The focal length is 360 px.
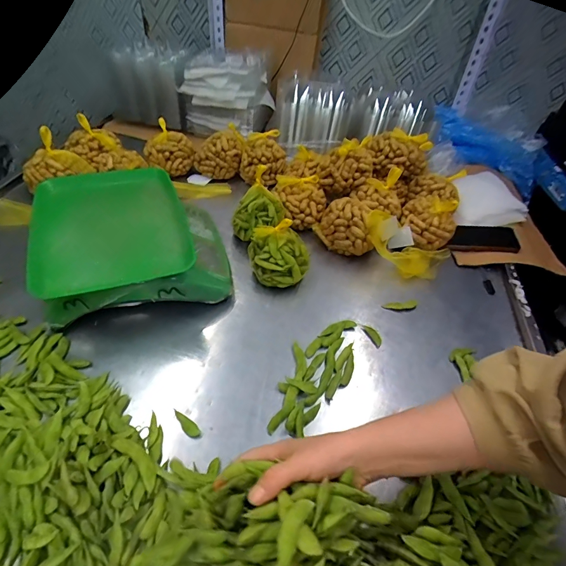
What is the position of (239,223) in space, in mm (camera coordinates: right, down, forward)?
(-84, -114, 688)

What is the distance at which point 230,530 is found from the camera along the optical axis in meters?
0.33

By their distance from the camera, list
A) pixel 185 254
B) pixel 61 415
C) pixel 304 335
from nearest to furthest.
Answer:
pixel 61 415 < pixel 185 254 < pixel 304 335

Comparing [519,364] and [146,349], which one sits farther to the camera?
[146,349]

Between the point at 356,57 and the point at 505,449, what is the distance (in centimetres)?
103.5

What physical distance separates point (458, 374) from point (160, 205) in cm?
57.0

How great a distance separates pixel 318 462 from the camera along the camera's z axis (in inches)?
12.70

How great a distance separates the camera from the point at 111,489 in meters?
0.38

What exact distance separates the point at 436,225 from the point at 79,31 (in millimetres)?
1223

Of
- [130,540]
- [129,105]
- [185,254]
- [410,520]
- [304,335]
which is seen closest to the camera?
[130,540]

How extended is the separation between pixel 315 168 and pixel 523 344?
0.53m

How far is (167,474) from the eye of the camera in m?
0.41

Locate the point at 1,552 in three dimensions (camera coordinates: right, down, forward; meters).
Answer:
(-0.281, 0.270, 0.357)

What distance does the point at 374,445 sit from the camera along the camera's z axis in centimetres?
33.0

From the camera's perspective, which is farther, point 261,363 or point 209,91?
point 209,91

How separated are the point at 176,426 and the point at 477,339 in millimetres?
505

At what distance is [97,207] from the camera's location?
1.987 ft

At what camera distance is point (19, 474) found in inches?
15.48

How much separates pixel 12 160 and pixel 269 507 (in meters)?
1.09

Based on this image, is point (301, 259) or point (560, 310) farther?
point (560, 310)

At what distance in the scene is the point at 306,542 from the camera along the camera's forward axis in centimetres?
26.3

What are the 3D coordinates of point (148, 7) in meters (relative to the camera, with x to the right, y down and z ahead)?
(-0.384, -0.787, 1.023)

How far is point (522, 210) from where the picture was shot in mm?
802
